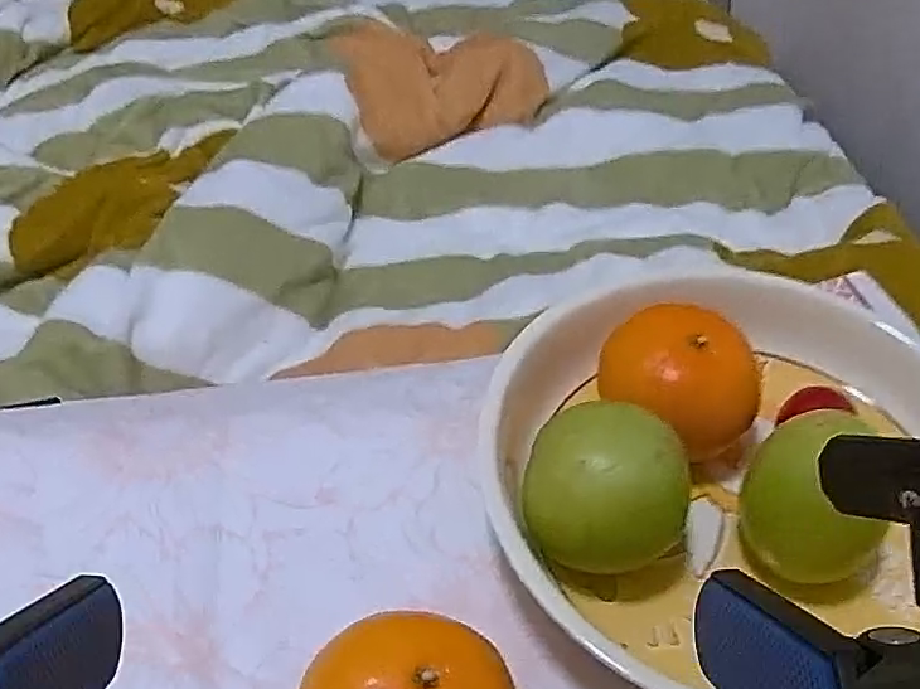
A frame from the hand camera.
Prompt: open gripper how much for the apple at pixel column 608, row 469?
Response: 5.0 cm

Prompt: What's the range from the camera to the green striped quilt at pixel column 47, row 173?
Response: 78.0 cm

